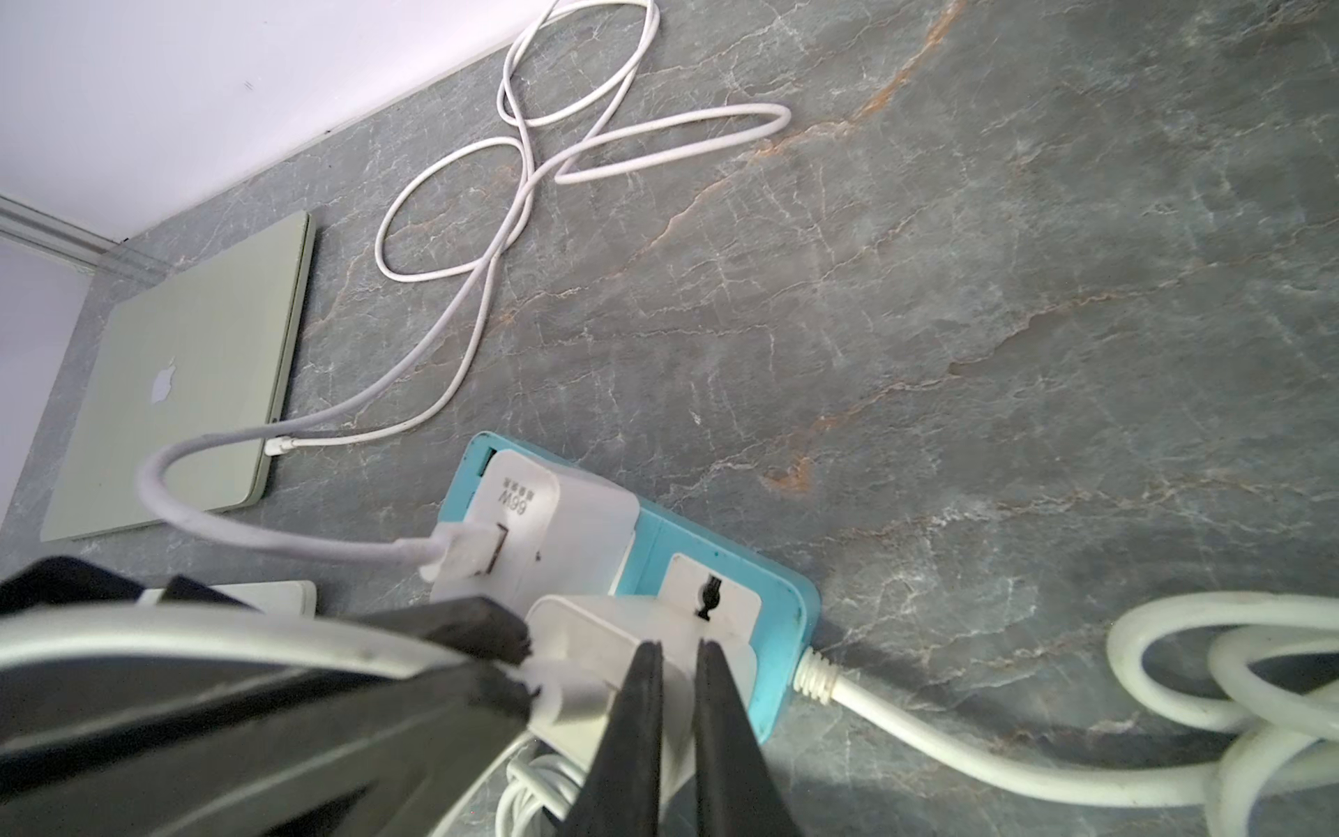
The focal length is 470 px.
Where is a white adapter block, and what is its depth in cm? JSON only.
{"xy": [565, 515], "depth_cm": 13.8}
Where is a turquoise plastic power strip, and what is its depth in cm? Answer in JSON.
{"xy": [662, 536], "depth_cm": 15.9}
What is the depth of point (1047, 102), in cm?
17.8
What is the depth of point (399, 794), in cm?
6.9
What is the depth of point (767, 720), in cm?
13.9
